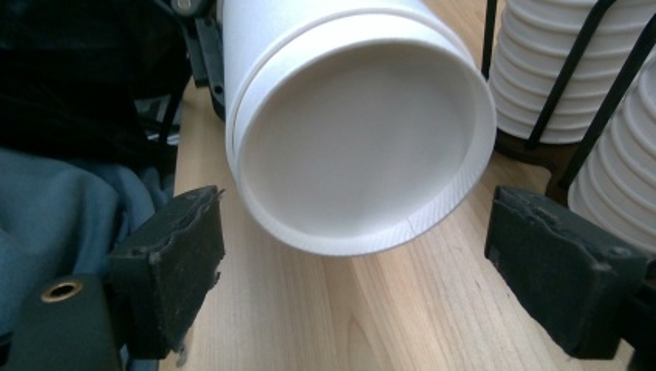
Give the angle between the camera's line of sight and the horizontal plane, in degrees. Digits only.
52
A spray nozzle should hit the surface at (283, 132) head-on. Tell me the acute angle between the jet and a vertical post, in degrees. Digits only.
85
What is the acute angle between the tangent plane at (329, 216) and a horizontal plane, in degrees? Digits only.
64
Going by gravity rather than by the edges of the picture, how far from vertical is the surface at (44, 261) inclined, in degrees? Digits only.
14
